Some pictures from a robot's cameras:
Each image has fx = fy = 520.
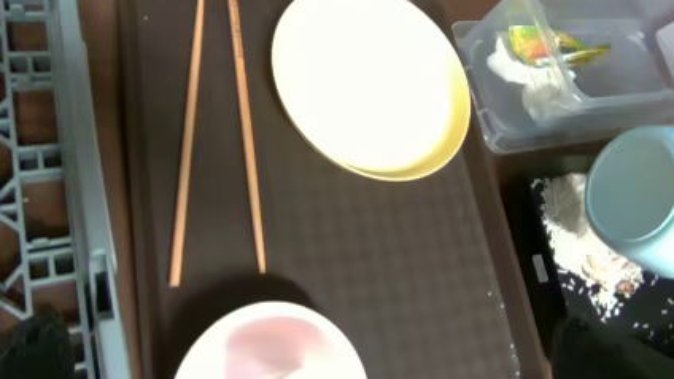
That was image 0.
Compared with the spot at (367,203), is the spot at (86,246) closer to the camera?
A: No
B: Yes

B: Yes

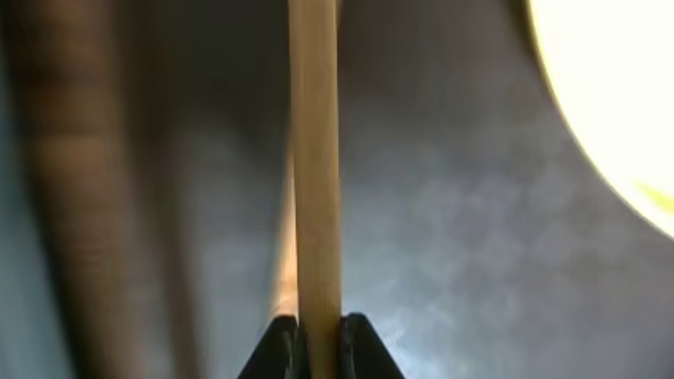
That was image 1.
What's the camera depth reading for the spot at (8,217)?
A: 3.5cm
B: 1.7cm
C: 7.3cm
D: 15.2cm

D: 15.2cm

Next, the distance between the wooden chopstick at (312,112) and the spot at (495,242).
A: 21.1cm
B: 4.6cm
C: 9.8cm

C: 9.8cm

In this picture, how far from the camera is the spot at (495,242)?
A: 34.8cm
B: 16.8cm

B: 16.8cm

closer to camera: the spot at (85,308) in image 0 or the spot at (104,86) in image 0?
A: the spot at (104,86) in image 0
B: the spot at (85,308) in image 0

B: the spot at (85,308) in image 0

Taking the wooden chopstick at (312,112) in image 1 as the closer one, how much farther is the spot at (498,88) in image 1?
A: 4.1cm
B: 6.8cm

B: 6.8cm

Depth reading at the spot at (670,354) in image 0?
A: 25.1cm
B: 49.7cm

B: 49.7cm

